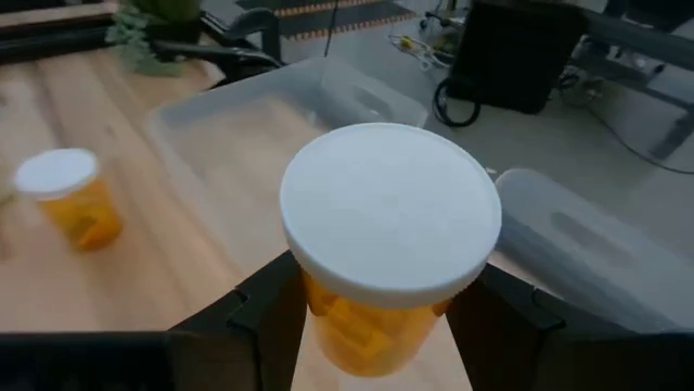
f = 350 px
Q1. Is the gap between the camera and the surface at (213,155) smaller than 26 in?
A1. Yes.

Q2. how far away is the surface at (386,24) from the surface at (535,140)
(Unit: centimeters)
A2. 178.4 cm.

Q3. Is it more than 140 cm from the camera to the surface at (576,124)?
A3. Yes.

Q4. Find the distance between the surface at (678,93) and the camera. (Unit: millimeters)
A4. 2408 mm.

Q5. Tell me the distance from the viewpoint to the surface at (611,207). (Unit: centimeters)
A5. 167.3 cm.

